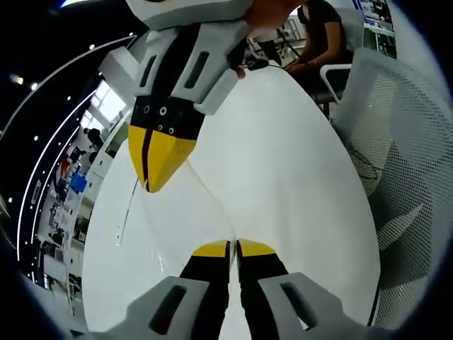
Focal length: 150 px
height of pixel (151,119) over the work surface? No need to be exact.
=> 7 inches
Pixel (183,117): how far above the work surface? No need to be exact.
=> 7 inches
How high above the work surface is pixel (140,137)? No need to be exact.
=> 7 inches
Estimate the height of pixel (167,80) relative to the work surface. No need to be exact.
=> 8 inches
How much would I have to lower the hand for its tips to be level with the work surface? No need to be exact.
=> 4 inches
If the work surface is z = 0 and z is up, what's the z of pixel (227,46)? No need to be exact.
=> 8 inches
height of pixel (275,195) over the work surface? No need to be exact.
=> 0 inches
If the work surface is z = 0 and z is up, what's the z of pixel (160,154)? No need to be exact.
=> 7 inches
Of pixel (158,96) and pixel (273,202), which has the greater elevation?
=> pixel (158,96)
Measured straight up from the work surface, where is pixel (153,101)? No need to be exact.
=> 8 inches
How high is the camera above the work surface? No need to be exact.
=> 8 inches
